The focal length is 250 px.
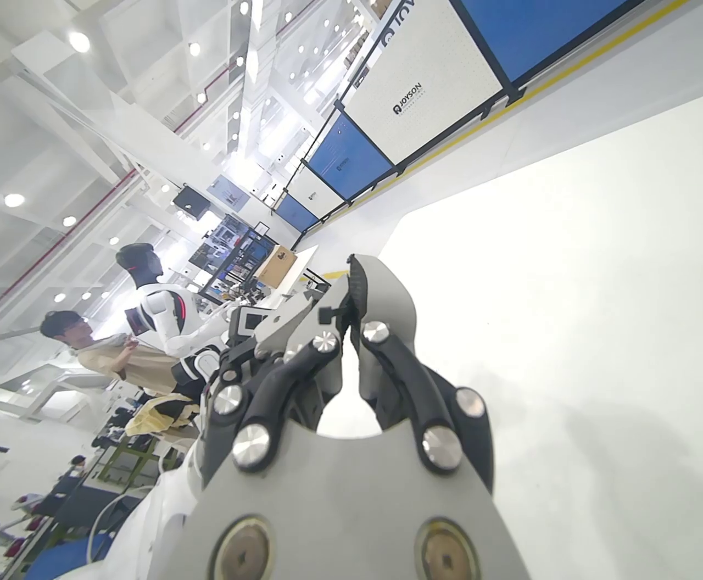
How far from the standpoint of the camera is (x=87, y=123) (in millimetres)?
2749

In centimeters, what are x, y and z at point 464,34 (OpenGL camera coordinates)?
(70.8, 173.8, -179.3)

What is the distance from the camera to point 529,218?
1.183 feet

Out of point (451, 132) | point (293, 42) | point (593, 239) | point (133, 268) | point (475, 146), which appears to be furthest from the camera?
point (293, 42)

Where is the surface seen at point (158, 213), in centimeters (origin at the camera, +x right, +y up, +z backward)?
(-371.8, 103.8, -433.7)

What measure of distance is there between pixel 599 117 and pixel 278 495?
6.299 feet

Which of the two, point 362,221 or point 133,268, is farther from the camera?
point 362,221

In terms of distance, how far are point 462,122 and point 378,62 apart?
3.066 ft

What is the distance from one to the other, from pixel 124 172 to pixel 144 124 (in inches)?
49.33

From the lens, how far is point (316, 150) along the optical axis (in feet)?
11.157

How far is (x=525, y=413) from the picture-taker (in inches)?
9.19

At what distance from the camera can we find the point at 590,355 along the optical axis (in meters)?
0.223

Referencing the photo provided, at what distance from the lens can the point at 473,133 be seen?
2.231 metres

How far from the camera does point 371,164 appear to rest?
321.3 cm

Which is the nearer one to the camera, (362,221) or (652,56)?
(652,56)

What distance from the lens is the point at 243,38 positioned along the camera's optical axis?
3.914 meters

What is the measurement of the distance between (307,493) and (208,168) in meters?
4.626

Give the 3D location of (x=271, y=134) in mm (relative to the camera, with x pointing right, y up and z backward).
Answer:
(-2052, 2911, -5156)

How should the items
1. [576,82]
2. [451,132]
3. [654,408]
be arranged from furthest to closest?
1. [451,132]
2. [576,82]
3. [654,408]

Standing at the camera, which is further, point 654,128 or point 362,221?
point 362,221

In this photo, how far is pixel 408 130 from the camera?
2.609 m

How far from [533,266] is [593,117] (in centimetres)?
160.7

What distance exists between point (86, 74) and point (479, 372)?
14.179 ft
